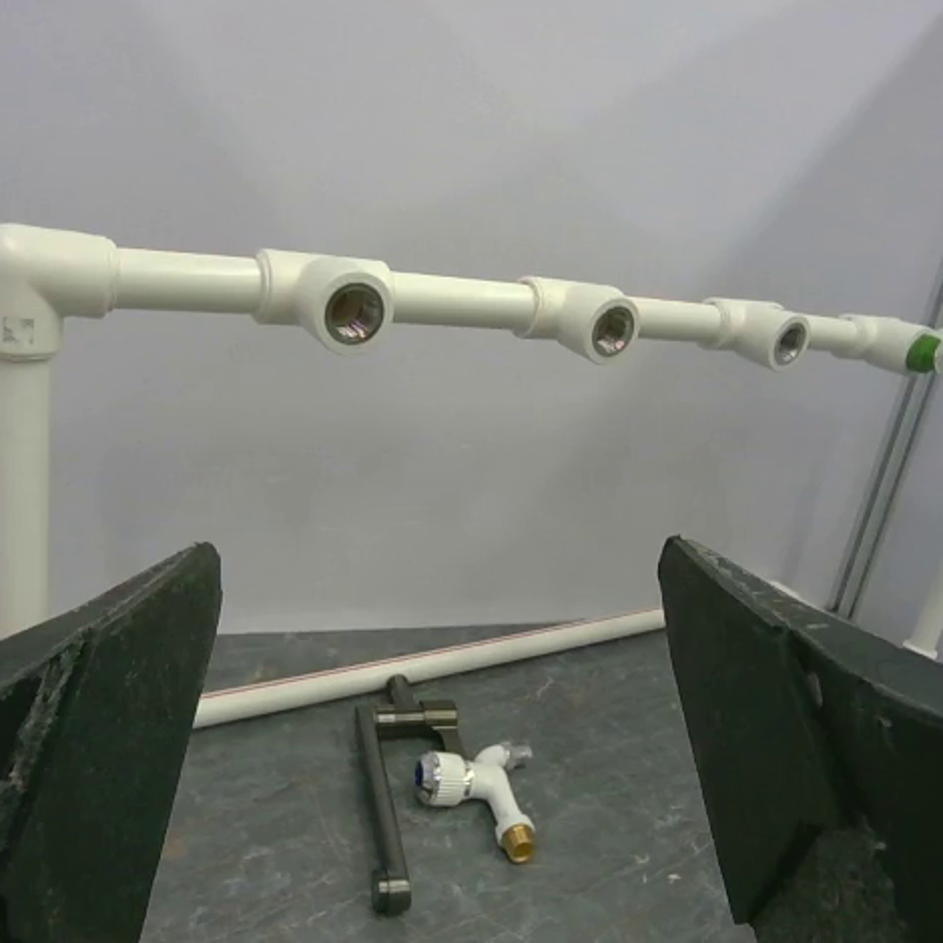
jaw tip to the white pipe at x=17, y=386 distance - 23.6 centimetres
